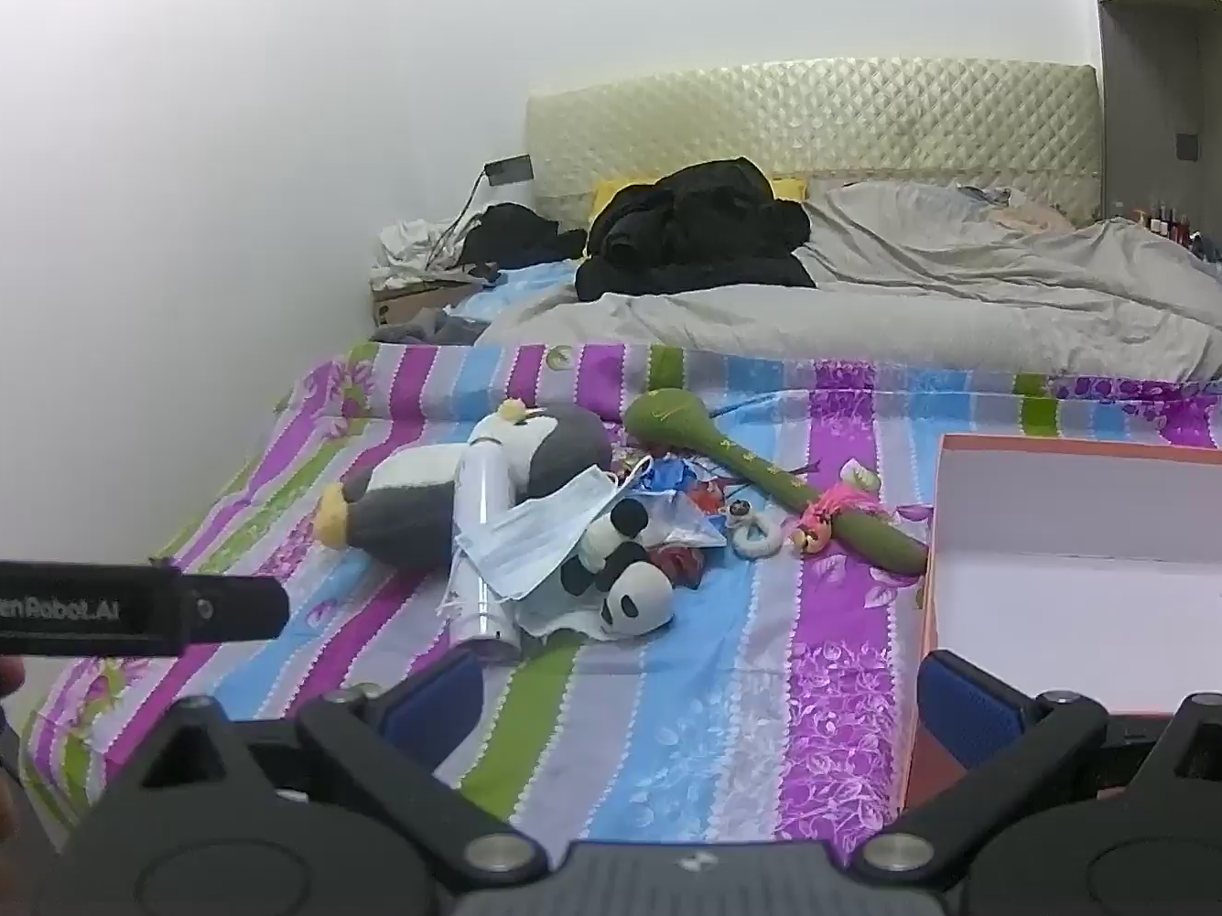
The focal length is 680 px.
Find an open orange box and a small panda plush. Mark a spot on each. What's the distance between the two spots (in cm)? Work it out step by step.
Open orange box: at (1145, 623), depth ~ 45.9 cm
Small panda plush: at (627, 579), depth ~ 53.1 cm
Gap across the image ~ 42.0 cm
Depth gap = 53.1 - 45.9 = 7.2 cm
Distance = sqrt(gap across the image**2 + depth gap**2) = sqrt(42.0**2 + 7.2**2) = 42.6 cm
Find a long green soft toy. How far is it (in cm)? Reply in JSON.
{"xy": [764, 479], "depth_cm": 69.5}
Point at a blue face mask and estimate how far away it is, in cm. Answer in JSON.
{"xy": [545, 538], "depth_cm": 57.8}
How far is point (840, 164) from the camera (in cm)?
185.3
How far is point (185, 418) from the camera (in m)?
1.183
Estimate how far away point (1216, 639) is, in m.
0.423
